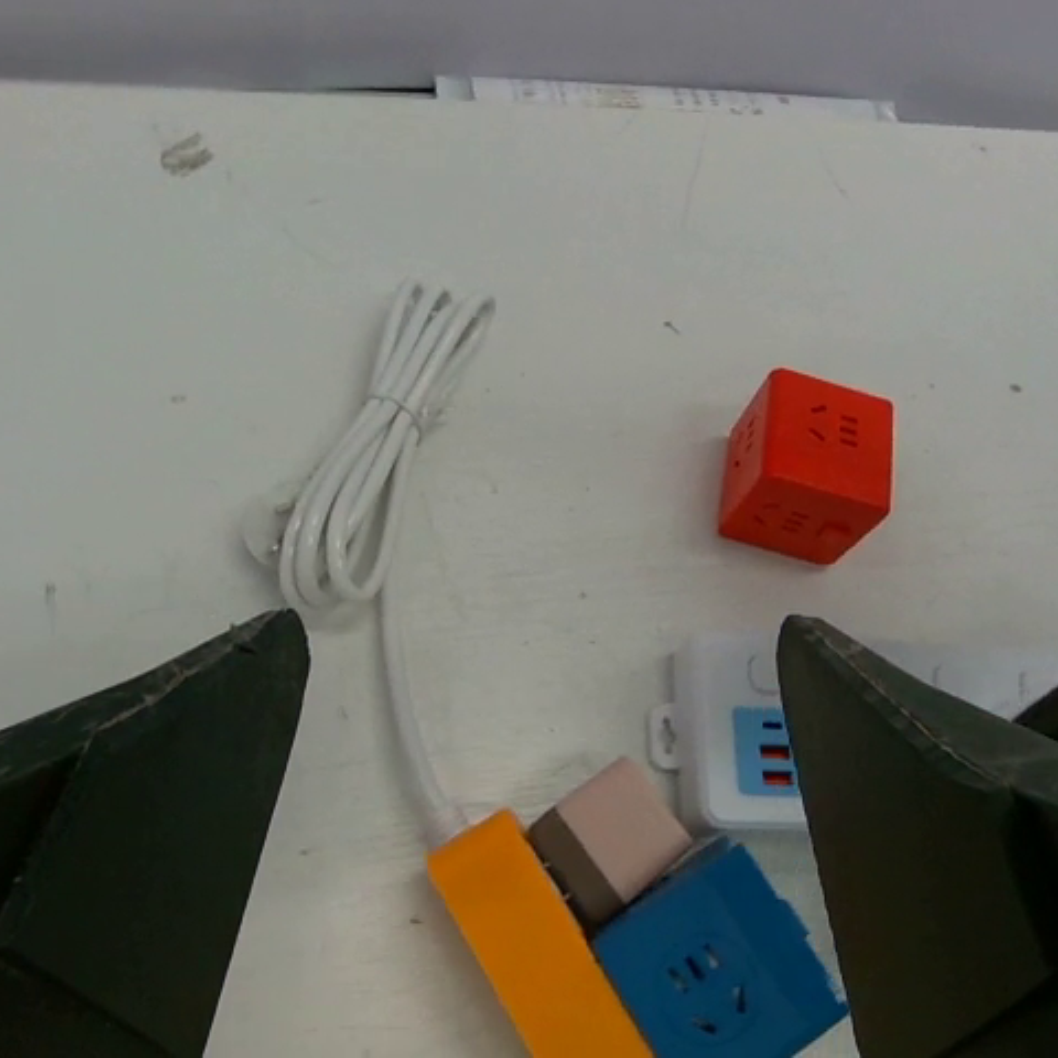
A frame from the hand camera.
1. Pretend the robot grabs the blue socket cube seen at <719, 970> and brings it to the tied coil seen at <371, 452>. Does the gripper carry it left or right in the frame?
left
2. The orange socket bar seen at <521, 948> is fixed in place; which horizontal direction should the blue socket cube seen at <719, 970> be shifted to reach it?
left
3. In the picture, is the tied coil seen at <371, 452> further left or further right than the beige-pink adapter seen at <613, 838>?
left
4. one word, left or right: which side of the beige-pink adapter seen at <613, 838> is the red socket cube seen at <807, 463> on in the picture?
right
